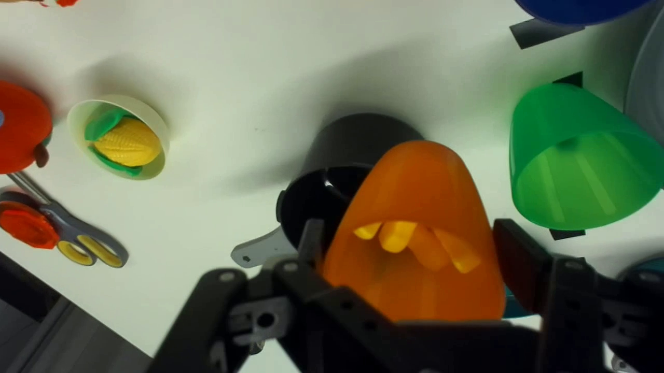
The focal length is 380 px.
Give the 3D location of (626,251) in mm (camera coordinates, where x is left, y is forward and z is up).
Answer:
(-281, 365, -62)

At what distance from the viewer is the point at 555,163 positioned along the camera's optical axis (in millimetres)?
276

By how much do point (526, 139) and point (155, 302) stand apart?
0.569 meters

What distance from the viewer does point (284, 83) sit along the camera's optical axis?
0.297 metres

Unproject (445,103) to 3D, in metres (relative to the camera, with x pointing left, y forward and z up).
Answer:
(-0.085, 0.287, 0.063)

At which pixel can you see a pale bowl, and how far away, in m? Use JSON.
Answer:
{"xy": [79, 124], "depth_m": 0.314}

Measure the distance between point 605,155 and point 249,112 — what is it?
26.2 centimetres

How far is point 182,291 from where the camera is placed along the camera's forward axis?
55.4 centimetres

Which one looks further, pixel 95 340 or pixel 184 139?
pixel 95 340

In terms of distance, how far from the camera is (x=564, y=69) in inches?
10.11

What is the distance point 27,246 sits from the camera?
0.533 m

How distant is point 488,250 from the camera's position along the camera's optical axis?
144 mm

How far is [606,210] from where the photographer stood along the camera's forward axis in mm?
243

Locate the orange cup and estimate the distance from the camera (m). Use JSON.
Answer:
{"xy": [420, 181], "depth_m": 0.156}

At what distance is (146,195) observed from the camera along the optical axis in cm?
41.6

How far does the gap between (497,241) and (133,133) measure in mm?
269

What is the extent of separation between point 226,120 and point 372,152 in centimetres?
14.7

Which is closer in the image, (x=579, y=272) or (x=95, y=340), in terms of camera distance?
(x=579, y=272)

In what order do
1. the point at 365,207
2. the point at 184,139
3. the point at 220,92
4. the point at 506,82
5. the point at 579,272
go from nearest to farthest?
the point at 579,272
the point at 365,207
the point at 506,82
the point at 220,92
the point at 184,139
